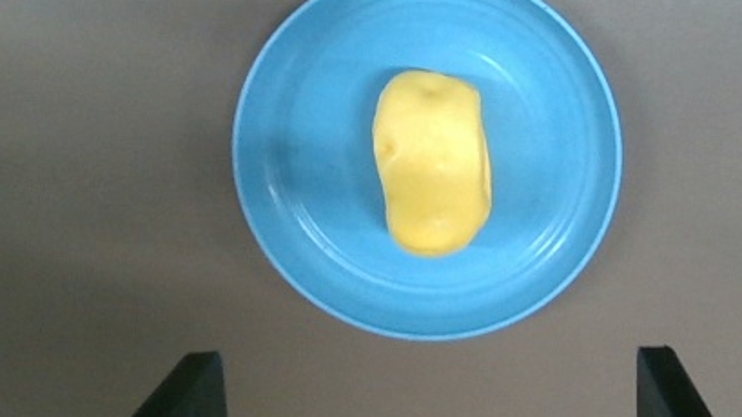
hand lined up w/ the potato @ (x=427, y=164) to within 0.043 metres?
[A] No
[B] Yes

B

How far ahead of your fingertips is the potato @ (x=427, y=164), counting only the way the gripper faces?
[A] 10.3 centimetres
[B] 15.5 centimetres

B

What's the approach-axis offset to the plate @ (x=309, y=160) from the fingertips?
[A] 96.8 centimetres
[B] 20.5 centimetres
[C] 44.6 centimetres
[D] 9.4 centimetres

B

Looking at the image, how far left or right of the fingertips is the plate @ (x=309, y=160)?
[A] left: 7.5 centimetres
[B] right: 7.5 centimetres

A

